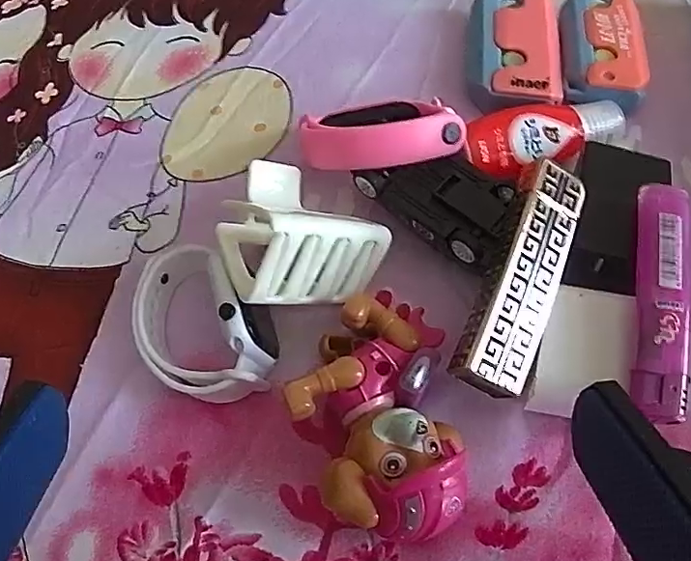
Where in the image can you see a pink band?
(379, 137)

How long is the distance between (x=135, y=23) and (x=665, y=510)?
328mm

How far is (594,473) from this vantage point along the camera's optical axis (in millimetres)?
104

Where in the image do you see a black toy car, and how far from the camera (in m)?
(446, 205), 0.206 m

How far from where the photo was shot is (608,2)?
248mm

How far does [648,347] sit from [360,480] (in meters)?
0.09

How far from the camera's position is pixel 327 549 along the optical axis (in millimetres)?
178

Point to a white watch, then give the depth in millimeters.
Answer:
(195,325), 220 millimeters

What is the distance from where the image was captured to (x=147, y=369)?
21.3 cm

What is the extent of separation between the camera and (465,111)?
0.25 meters

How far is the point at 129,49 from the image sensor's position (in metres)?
0.29

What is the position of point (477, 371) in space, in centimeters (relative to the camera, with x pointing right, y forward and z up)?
(3.9, 17.0, -2.7)

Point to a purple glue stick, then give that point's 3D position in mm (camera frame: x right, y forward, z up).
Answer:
(664, 296), at (100, 167, -7)

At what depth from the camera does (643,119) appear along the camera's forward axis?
0.776 ft

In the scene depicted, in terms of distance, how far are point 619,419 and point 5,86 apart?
1.118ft

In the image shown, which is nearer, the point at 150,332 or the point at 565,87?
the point at 150,332

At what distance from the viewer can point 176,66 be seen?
28.0 cm

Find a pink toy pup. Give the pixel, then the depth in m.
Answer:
(388, 422), 0.168 m

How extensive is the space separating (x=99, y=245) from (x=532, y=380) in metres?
0.18

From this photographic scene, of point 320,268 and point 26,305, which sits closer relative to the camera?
point 320,268

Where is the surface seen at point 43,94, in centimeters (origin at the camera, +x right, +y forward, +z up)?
(-16.6, 28.6, 10.0)

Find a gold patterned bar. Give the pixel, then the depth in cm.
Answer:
(524, 287), 18.0 cm

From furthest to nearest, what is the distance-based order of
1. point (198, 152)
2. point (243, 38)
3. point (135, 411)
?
point (243, 38) → point (198, 152) → point (135, 411)
